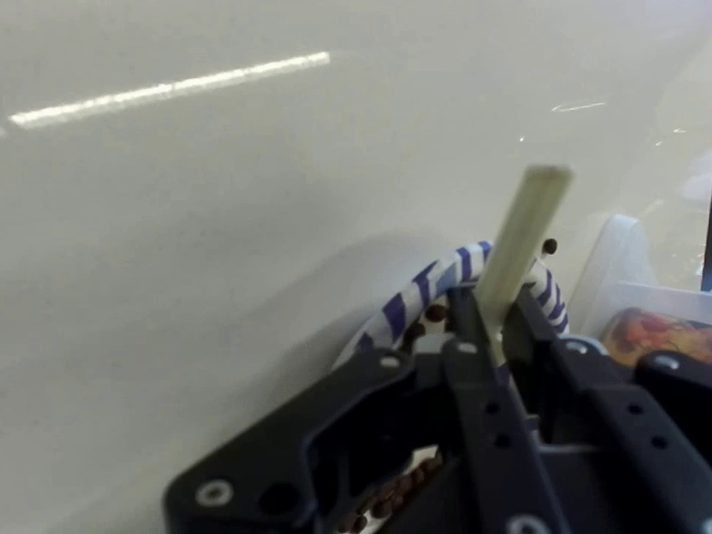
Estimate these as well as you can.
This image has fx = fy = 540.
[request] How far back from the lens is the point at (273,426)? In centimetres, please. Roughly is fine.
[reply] 10 cm.
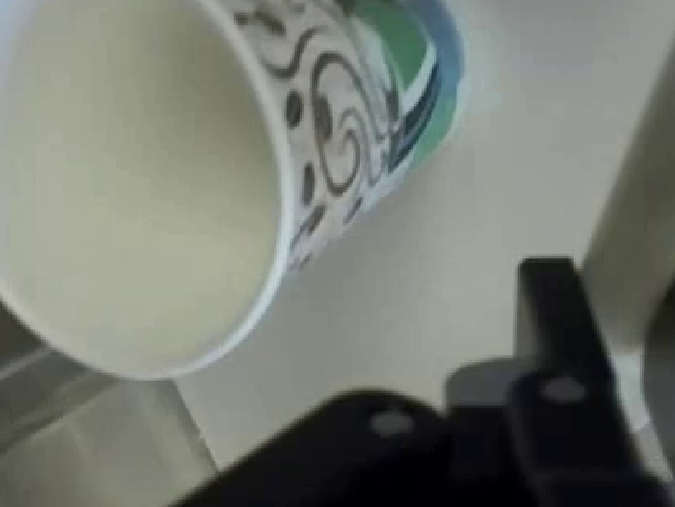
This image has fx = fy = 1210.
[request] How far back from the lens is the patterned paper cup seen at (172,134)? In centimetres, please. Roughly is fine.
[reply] 25 cm.
